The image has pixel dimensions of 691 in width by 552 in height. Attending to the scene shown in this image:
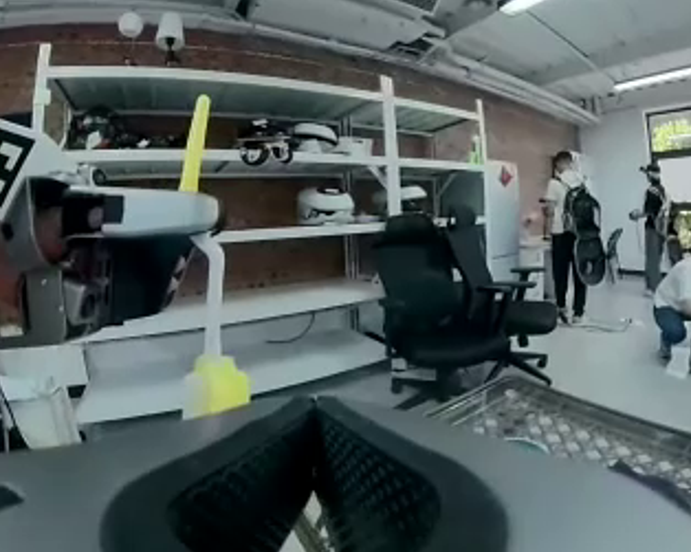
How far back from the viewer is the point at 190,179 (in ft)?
0.69

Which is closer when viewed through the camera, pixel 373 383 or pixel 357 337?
pixel 373 383

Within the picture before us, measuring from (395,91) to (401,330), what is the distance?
2215 mm

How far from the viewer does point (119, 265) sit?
21.7 cm

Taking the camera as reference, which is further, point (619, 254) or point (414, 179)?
point (619, 254)

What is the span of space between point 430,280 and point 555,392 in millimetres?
1348

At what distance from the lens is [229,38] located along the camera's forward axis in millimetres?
1998

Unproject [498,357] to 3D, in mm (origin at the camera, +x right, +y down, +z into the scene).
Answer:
(721, 394, 1508)

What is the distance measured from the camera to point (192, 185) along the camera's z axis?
0.692 ft

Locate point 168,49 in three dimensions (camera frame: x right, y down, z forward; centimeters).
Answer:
(-94.6, -120.0, 138.9)

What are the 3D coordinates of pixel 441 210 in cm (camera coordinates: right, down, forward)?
(92.2, -62.0, 308.7)

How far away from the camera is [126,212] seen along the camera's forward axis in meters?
0.18

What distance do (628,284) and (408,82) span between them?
13.602 feet

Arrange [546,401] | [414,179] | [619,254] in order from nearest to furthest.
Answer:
[546,401] < [414,179] < [619,254]

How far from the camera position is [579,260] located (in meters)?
2.89

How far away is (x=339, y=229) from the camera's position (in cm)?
191.2

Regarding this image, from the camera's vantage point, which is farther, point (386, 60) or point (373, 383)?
point (386, 60)

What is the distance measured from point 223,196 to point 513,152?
3527mm

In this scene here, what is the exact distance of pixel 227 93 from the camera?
1.66 m

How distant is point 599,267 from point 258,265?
3.21 meters

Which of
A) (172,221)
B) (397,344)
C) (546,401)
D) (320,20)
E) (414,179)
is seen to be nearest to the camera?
(172,221)

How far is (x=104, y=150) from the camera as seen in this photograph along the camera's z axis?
48.87 inches

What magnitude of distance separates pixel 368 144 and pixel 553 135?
3.93 meters
